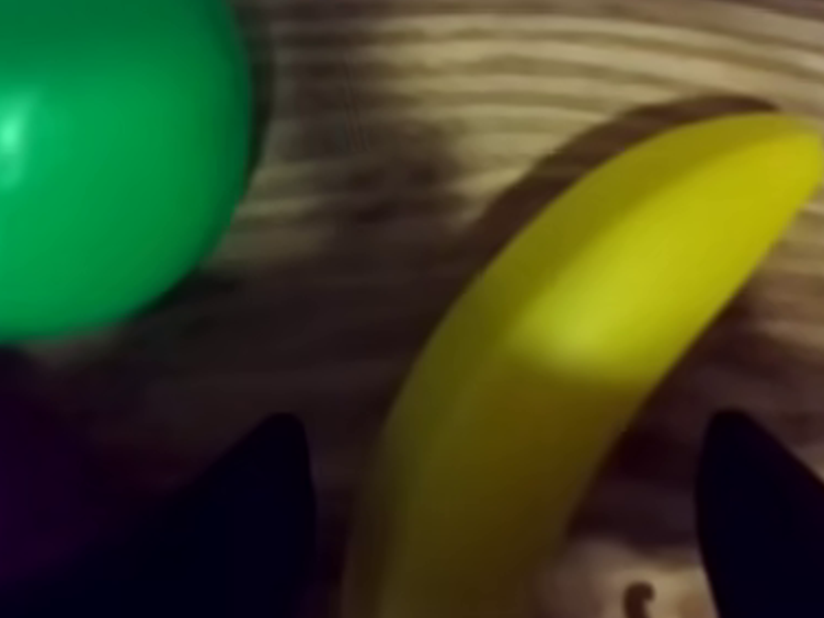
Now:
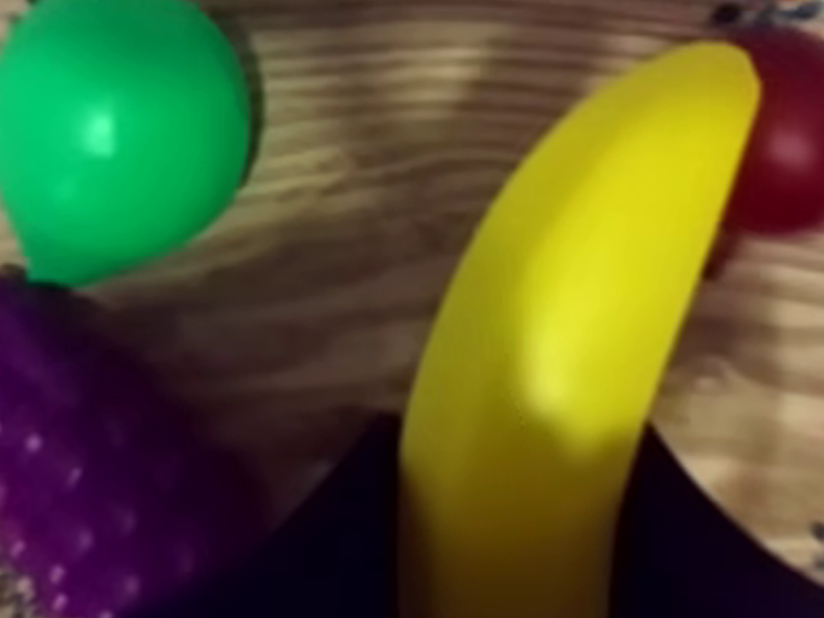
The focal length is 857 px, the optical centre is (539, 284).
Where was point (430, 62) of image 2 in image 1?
[522, 35]
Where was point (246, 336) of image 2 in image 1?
[239, 416]
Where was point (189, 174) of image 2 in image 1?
[152, 205]
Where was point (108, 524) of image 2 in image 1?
out of view
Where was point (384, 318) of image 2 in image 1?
hidden
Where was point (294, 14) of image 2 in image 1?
out of view
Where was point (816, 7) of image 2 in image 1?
out of view
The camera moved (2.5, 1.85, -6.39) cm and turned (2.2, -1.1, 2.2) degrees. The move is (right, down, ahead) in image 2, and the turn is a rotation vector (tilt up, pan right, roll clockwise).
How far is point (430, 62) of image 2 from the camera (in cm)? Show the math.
Match in image 1: (522, 35)
Lens distortion: small
With the camera's turn undone = (522, 35) rotated by (-2.2, 1.1, -2.2) degrees = (530, 71)
Shift in x = 530 - 430 = 100 px
Pixels from centre = 530 - 539 = -9 px
Depth = (focal length * move right - pixels from centre * move ahead) / shift = (857 * 2.5 - (-9) * (-6.39)) / 100 = (2142.5 - 57.51) / 100 = 2084.99 / 100 = 20.8 cm
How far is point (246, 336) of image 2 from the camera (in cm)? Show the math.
Match in image 1: (239, 416)
Lens distortion: too large to triangulate
Depth by eye ~ 21.2 cm
